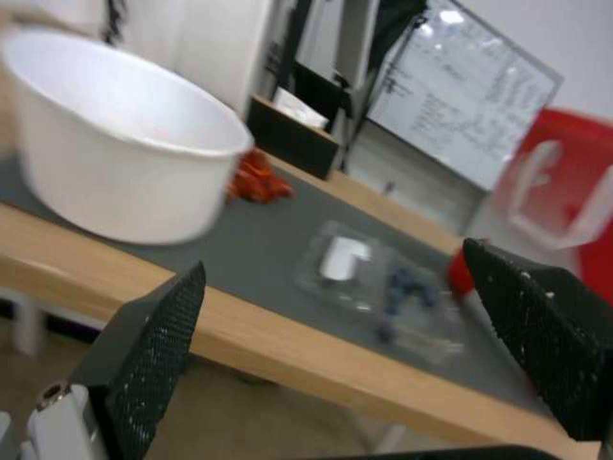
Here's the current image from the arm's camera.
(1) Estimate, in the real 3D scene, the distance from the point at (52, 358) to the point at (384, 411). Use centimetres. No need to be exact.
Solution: Roughly 113 centimetres
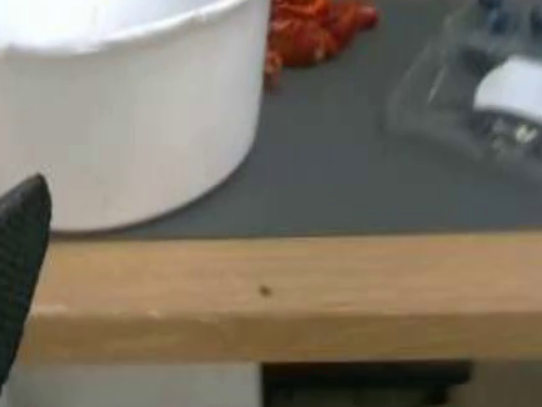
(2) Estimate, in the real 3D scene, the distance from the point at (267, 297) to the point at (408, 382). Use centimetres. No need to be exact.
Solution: Roughly 109 centimetres
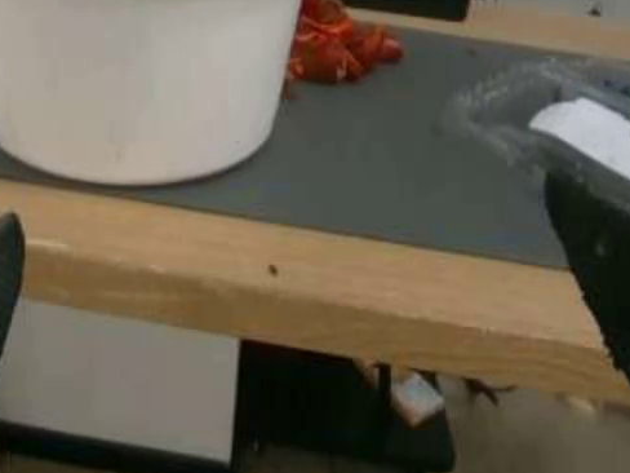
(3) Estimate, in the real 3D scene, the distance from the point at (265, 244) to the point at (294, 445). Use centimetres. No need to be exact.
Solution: Roughly 102 centimetres
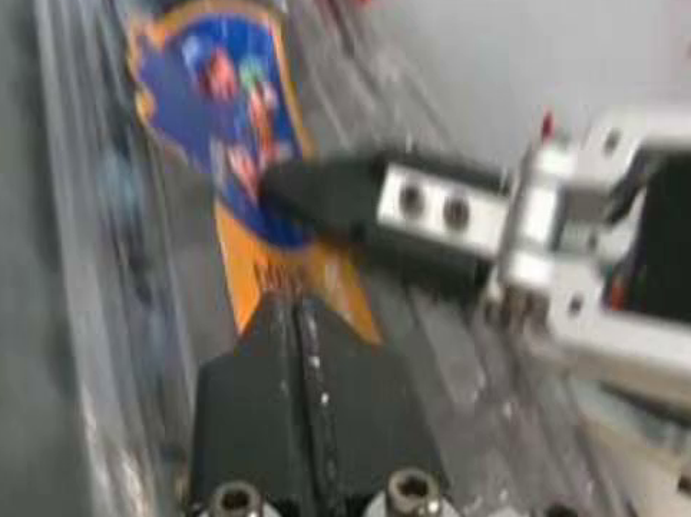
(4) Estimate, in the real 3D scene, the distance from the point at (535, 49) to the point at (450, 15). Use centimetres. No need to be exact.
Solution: Roughly 4 centimetres
